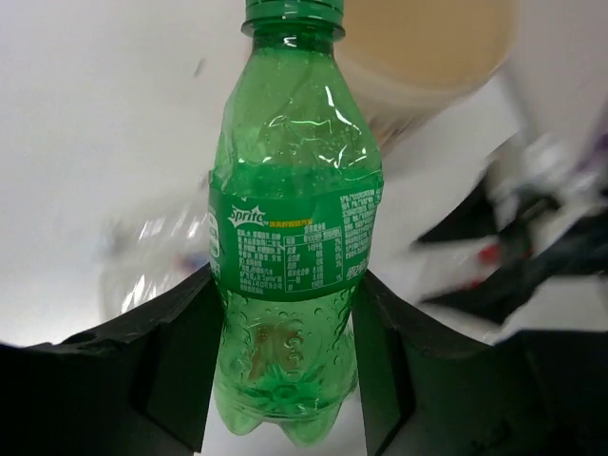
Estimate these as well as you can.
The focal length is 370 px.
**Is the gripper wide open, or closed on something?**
Closed on something

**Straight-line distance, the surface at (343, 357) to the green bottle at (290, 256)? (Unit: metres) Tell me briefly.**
Straight line: 0.050 m.

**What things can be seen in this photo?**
A green Sprite bottle between black gripper fingers, with a blurry tan round object, a clear plastic-looking item and some dark objects on a pale surface behind it.

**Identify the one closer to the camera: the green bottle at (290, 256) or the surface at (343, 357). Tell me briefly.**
The green bottle at (290, 256), I think.

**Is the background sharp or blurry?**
Blurry

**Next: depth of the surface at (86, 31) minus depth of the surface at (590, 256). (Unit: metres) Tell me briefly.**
It's 0.168 m deeper.

